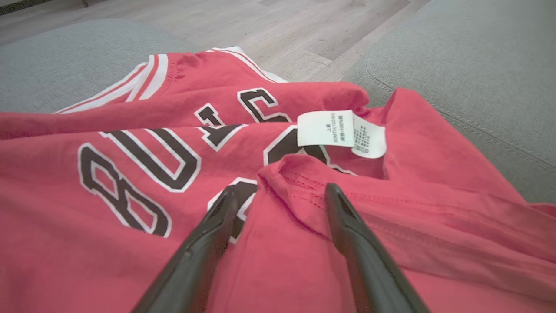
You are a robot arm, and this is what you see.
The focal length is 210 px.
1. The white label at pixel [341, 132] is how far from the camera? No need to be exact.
13 cm
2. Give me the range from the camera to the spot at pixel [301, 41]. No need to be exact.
105 cm
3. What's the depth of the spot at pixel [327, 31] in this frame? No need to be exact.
112 cm
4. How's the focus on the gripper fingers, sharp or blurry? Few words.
Blurry, out of focus
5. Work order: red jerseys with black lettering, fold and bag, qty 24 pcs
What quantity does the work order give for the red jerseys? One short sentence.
The work order lists 24 pcs of the red jerseys.
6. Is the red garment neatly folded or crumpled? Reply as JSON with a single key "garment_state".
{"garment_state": "crumpled"}
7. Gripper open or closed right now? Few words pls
Open, fingers apart
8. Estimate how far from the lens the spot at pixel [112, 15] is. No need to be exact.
116 cm
